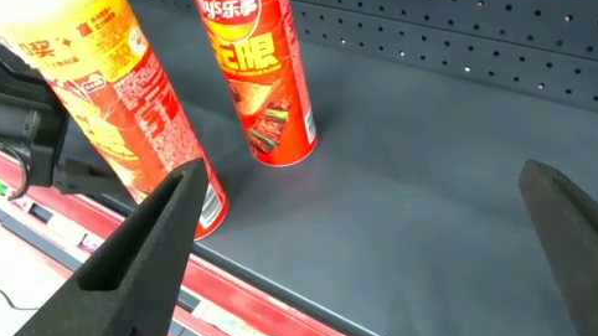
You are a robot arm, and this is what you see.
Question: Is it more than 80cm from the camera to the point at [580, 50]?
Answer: no

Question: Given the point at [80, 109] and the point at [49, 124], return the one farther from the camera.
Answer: the point at [49, 124]

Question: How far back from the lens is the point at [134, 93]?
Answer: approx. 22.4cm

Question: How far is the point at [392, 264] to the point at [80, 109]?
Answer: approx. 21.9cm

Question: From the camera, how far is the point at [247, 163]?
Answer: approx. 38.8cm

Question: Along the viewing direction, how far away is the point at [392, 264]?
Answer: approx. 29.2cm

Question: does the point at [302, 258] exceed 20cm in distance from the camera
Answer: yes

